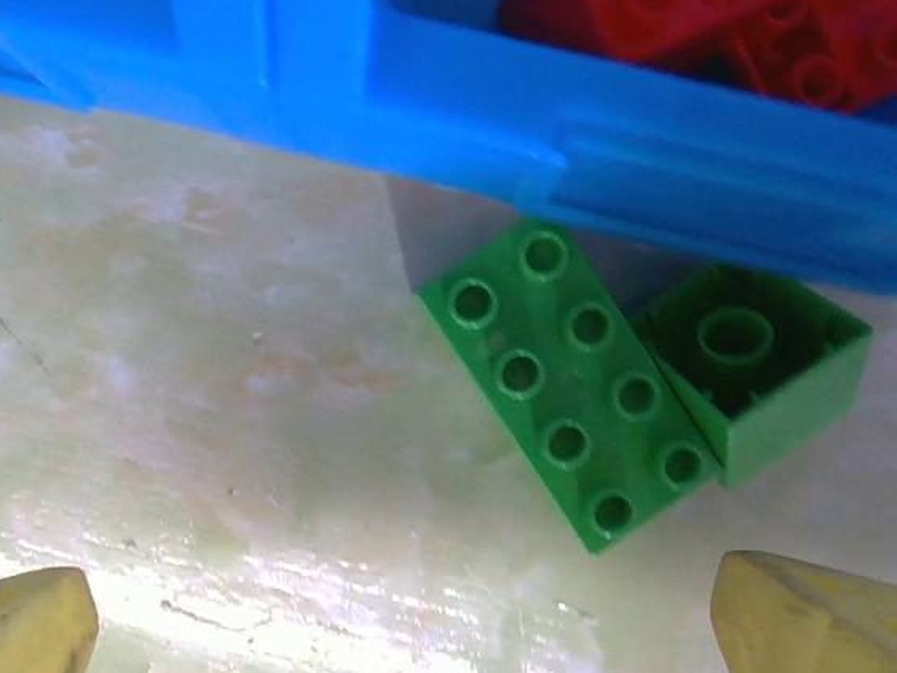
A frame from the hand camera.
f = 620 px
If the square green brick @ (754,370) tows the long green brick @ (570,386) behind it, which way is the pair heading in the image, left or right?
right
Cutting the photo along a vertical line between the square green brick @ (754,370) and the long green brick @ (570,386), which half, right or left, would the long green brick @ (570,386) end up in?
left
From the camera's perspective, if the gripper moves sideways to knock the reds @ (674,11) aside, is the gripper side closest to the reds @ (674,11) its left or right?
right
